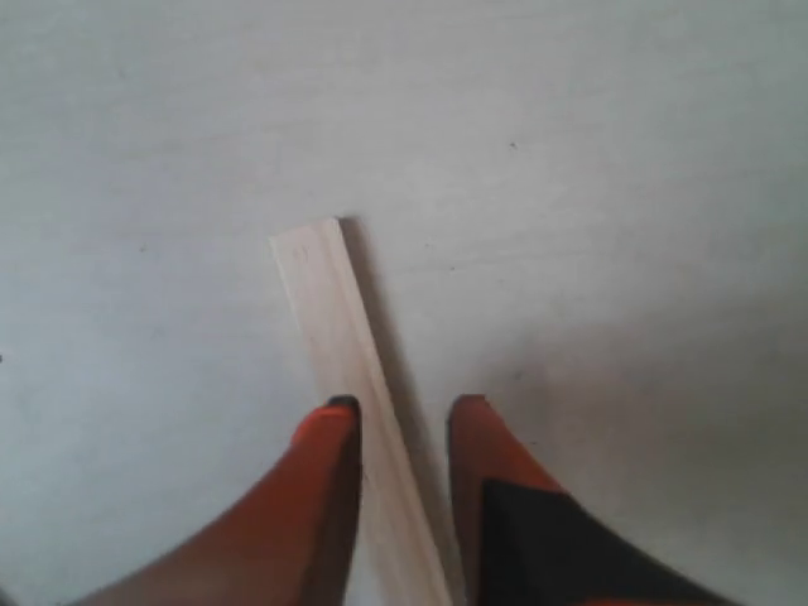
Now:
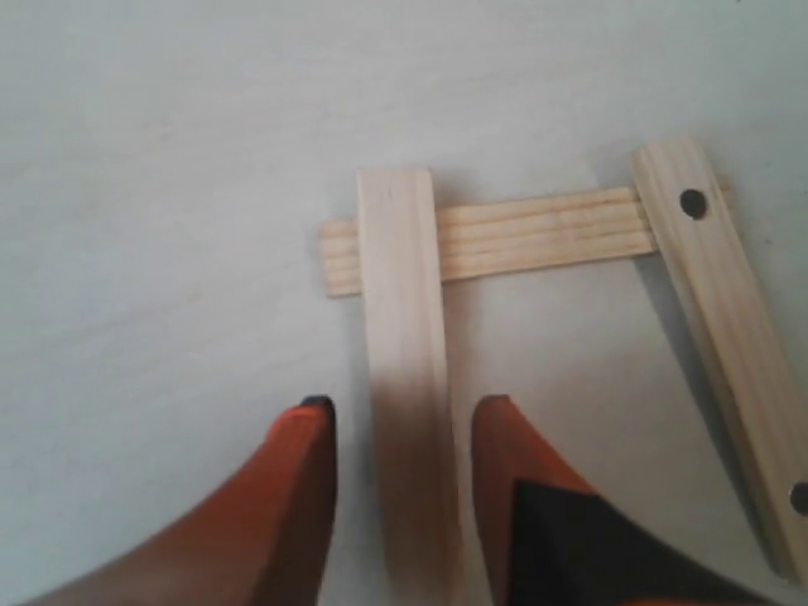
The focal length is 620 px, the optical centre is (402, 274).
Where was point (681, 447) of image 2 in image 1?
out of view
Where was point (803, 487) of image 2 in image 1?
out of view
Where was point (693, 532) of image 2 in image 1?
out of view
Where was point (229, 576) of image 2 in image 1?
on the gripper
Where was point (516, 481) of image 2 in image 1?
on the gripper
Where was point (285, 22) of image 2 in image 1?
out of view
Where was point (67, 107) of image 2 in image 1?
out of view
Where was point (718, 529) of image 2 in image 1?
out of view
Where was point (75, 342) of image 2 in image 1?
out of view
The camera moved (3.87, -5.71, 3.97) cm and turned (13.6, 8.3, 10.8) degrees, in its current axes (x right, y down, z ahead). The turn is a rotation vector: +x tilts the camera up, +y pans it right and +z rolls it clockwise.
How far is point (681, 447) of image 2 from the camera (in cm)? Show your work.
In image 1: out of view, so can't triangulate
Estimated depth ≈ 14.8 cm
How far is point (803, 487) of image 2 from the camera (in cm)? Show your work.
In image 1: out of view, so can't triangulate
Estimated depth ≈ 14.0 cm
